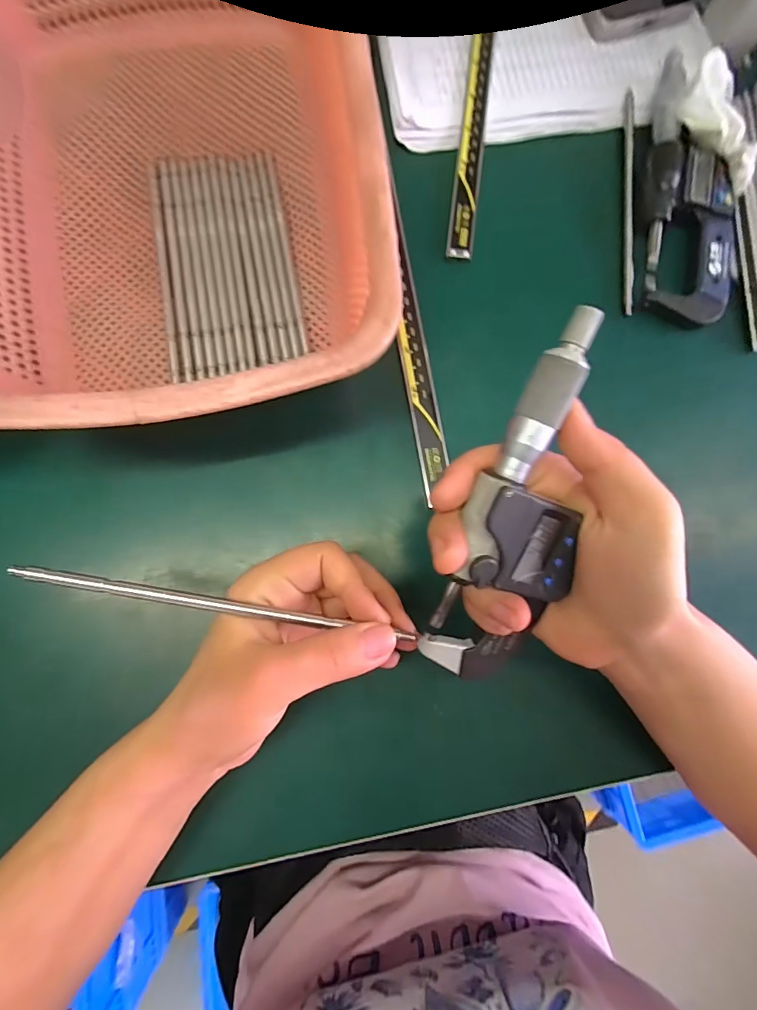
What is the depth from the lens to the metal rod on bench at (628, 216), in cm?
28.4
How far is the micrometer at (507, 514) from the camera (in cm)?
17.8
